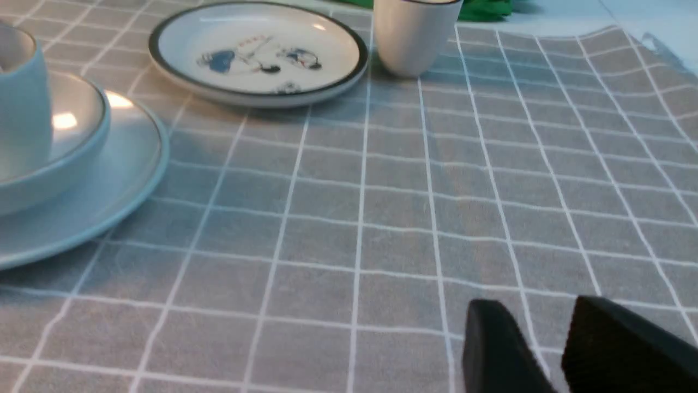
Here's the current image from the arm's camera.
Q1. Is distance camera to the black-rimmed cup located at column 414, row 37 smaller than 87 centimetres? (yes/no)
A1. Yes

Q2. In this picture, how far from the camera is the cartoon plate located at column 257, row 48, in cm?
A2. About 47.3 centimetres

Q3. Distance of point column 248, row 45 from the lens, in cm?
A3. About 47.5 centimetres

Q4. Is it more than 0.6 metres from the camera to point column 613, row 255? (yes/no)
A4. No

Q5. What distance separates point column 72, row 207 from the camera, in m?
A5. About 0.276 metres

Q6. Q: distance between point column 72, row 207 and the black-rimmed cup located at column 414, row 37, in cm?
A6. About 29.9 centimetres

